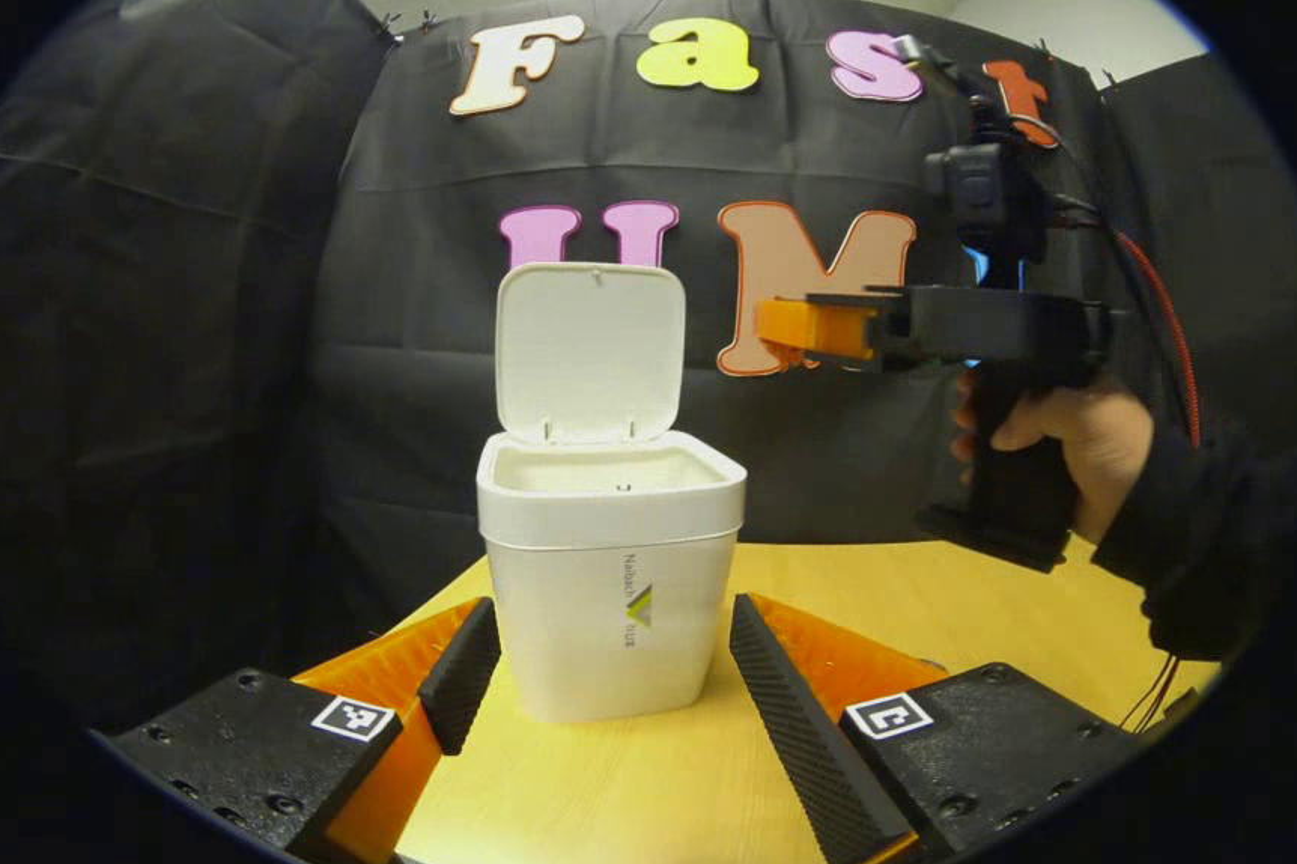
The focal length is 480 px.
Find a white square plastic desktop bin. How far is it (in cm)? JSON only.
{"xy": [610, 584], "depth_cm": 31.2}
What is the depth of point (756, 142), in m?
0.677
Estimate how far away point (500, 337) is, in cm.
44.1
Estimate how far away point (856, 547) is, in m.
0.696
